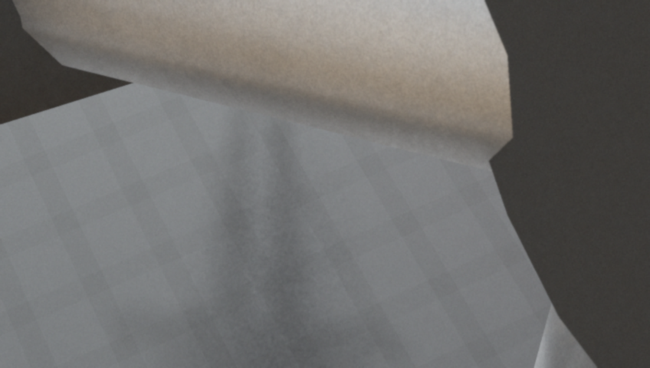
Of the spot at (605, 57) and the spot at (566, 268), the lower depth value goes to the spot at (605, 57).
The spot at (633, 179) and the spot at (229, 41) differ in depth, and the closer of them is the spot at (633, 179).
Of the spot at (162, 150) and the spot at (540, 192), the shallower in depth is the spot at (540, 192).
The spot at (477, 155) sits 29.2 centimeters from the camera.
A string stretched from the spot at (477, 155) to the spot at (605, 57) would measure 7.3 centimeters.
